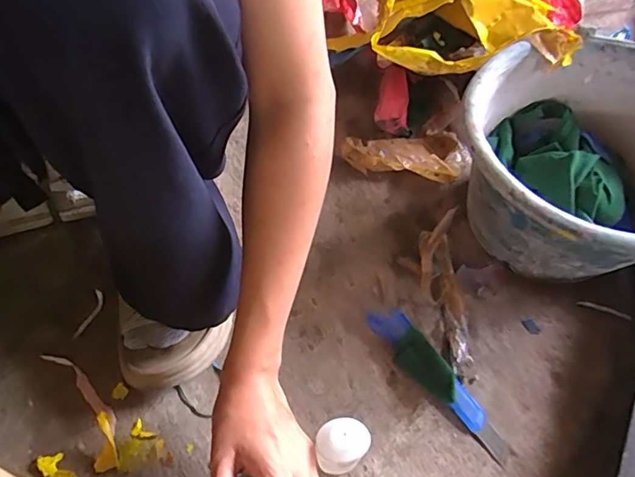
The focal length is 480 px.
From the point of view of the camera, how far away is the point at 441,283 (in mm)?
513

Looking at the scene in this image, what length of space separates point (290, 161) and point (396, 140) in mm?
317

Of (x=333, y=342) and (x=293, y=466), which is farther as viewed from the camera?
(x=333, y=342)

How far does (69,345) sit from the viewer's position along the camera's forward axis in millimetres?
468

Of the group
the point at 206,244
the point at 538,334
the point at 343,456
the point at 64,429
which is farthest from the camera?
the point at 538,334

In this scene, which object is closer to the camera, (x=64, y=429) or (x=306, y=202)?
(x=306, y=202)

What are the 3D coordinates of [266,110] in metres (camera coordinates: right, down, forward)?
(-0.032, -0.080, 0.297)

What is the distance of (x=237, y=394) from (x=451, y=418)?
0.206m

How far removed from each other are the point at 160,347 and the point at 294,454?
0.171 meters

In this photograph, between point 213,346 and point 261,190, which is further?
point 213,346

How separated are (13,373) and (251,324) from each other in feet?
0.886

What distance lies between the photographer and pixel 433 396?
447 mm

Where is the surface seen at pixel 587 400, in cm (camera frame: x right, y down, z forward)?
(24.4, 14.6, 45.9)

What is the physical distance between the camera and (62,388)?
1.472 ft

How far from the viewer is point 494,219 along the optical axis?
18.56 inches

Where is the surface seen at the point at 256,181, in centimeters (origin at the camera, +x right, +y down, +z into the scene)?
(-4.1, -3.9, 32.5)

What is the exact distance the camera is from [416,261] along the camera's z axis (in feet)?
1.718

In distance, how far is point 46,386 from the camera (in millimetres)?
448

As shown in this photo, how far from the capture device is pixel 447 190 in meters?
0.574

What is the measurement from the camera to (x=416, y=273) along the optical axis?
0.517m

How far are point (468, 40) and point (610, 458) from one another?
1.469 feet

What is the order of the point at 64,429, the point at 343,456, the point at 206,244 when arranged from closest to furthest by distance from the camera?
the point at 206,244 → the point at 343,456 → the point at 64,429

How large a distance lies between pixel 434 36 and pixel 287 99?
1.250 feet
